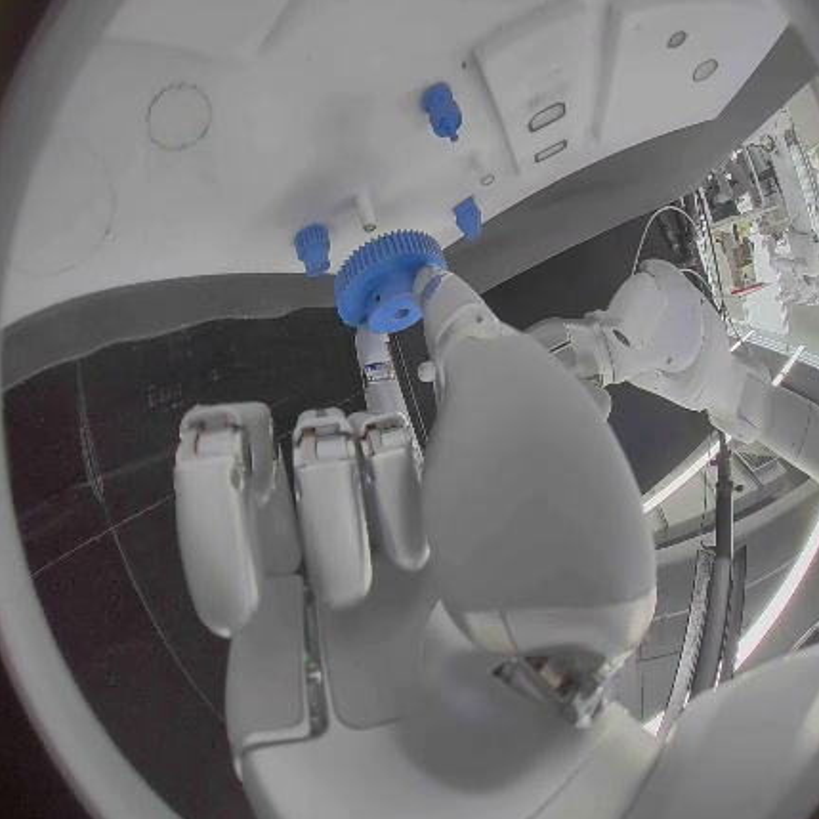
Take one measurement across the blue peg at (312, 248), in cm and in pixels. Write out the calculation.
Physical size ~ 2.6 cm
Endpoints: (312, 224), (312, 275)
Size in pixels = 275 - 224 = 51 px
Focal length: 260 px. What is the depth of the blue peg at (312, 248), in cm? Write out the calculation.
Distance from the camera = focal length * physical size / size in pixels = 260 * 2.6 / 51 = 13.3 cm
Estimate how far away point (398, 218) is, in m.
0.18
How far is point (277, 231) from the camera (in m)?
0.12
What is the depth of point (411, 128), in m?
0.10
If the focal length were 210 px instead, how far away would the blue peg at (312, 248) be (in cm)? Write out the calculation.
Distance from the camera = focal length * physical size / size in pixels = 210 * 2.6 / 51 = 10.7 cm
